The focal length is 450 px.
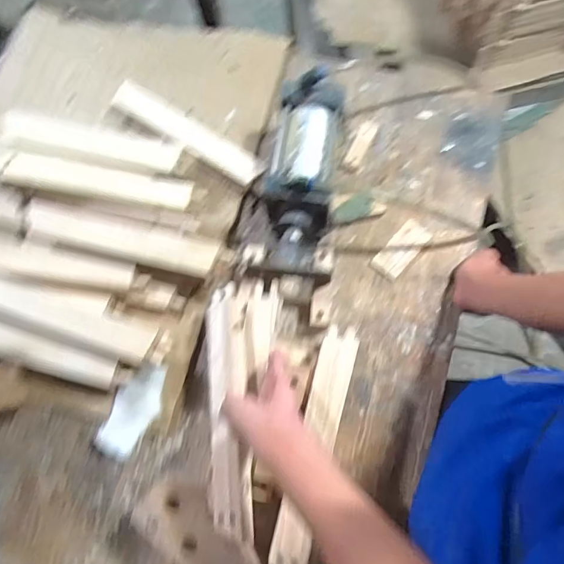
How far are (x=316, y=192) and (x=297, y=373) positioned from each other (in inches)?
9.56

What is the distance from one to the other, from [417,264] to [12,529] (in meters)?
0.67

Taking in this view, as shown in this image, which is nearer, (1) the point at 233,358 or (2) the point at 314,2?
(1) the point at 233,358

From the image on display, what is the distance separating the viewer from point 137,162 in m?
0.72

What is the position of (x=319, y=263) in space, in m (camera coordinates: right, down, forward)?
(0.056, -0.025, 0.646)

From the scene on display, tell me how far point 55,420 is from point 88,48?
62.6 centimetres

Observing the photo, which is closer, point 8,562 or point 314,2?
point 8,562

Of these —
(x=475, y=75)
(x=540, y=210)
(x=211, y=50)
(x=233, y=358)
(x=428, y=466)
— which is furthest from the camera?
(x=475, y=75)

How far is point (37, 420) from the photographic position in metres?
0.65

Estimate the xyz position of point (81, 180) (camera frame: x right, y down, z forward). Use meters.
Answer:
(-0.286, -0.143, 0.679)

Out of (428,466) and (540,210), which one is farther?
(540,210)

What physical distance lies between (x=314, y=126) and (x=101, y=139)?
1.085 ft

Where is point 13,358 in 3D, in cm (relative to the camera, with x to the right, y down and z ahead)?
(-37.6, 11.1, 65.1)

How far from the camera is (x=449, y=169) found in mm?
724

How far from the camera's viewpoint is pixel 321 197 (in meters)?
0.61

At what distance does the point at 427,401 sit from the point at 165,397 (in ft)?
1.21

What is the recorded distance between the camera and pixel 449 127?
2.430 ft

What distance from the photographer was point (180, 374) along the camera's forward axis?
664 mm

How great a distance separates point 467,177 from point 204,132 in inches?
16.83

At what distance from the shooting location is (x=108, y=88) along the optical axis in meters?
0.84

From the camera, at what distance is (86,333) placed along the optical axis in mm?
630

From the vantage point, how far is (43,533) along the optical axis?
0.61 meters

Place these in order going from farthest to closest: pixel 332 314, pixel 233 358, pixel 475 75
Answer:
pixel 475 75
pixel 332 314
pixel 233 358
